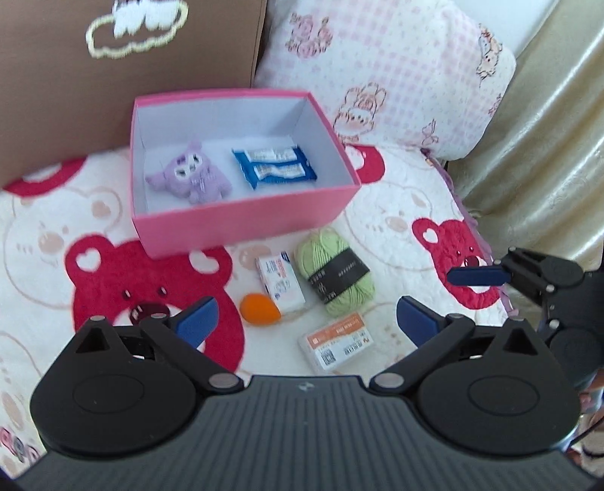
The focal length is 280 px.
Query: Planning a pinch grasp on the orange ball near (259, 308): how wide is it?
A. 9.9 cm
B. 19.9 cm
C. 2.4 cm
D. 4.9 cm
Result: D
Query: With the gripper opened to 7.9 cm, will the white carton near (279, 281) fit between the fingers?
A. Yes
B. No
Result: A
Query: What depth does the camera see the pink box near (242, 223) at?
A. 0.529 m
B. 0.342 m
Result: B
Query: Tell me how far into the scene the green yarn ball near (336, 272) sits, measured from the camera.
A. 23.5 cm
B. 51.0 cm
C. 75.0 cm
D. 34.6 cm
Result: D
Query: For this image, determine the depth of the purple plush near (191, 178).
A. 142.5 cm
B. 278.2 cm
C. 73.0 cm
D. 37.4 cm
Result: D
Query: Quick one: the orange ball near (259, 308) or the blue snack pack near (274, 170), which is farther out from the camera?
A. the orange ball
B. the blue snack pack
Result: B
